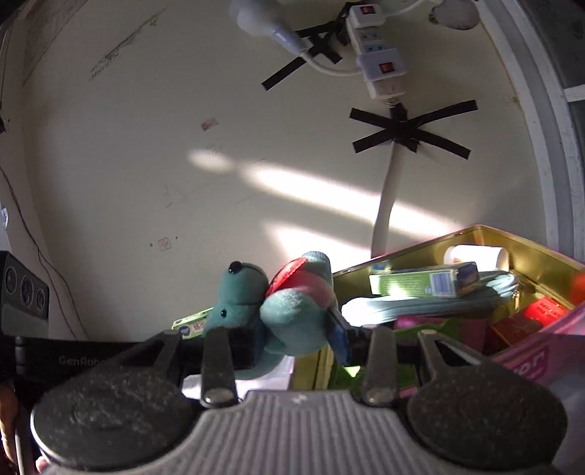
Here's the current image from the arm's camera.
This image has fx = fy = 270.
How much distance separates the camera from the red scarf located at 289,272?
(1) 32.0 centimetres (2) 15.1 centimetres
2
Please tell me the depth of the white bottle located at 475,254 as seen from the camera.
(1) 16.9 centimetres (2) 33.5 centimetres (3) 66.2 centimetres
2
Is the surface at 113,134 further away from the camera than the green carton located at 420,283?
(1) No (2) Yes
2
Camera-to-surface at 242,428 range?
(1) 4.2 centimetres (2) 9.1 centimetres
1
